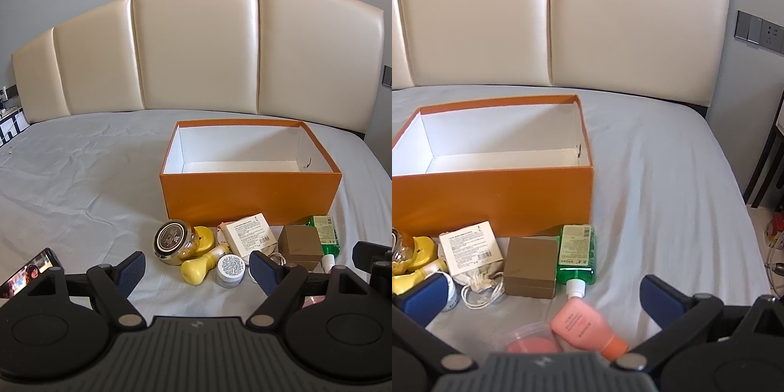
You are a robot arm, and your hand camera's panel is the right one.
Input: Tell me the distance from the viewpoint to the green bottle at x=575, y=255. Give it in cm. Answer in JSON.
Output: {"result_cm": 35.3}
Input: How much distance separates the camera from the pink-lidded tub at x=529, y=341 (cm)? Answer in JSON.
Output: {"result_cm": 29.7}
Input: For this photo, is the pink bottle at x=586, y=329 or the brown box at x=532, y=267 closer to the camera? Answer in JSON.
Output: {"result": "pink bottle"}
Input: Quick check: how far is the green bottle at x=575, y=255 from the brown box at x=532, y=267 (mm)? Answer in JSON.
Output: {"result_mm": 58}
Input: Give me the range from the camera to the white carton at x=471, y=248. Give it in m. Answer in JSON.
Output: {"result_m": 0.357}
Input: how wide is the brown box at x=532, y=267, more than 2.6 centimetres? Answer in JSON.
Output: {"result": true}
